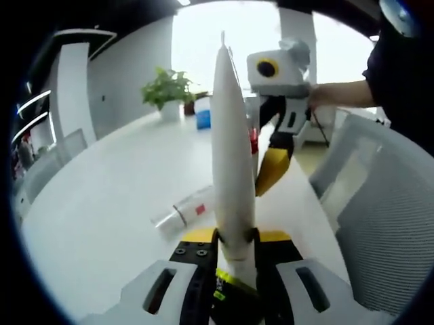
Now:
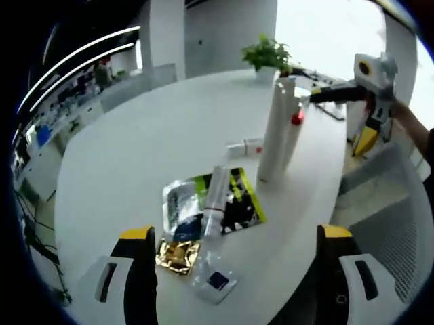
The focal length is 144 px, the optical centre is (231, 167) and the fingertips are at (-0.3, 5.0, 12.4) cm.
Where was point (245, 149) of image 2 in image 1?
[180, 217]
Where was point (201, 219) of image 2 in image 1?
out of view
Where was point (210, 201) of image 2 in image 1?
out of view
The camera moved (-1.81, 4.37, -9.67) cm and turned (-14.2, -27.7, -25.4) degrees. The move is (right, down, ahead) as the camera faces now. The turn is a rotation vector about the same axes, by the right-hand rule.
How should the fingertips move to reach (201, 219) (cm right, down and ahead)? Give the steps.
Same point in image 1: out of view, so can't triangulate
Estimated depth ≈ 20.6 cm
Right of the camera ≈ -4.5 cm
Down from the camera ≈ 8.0 cm
From the fingertips = (right, down, depth) − fingertips = (-4.5, 8.0, 20.6) − (-0.3, 5.0, 12.4) = (-4.2, 3.0, 8.2) cm
Between the fingers? no
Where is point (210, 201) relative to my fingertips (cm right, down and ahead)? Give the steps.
Same point in image 1: out of view, so can't triangulate
Estimated depth ≈ 19.9 cm
Right of the camera ≈ -2.9 cm
Down from the camera ≈ 4.9 cm
From the fingertips = (right, down, depth) − fingertips = (-2.9, 4.9, 19.9) − (-0.3, 5.0, 12.4) = (-2.6, -0.1, 7.5) cm
Between the fingers? no
